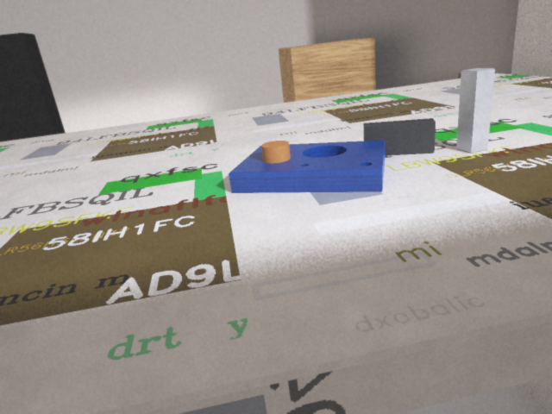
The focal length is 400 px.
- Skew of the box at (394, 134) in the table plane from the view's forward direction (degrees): 76
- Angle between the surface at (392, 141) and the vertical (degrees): 0
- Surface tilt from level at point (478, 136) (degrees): 90
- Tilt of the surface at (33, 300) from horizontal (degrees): 0
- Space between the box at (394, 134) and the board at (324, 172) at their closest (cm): 0.6
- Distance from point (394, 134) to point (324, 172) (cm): 9.6
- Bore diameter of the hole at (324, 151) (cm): 3.5
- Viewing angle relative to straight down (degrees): 68
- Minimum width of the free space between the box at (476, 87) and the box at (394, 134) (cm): 1.8
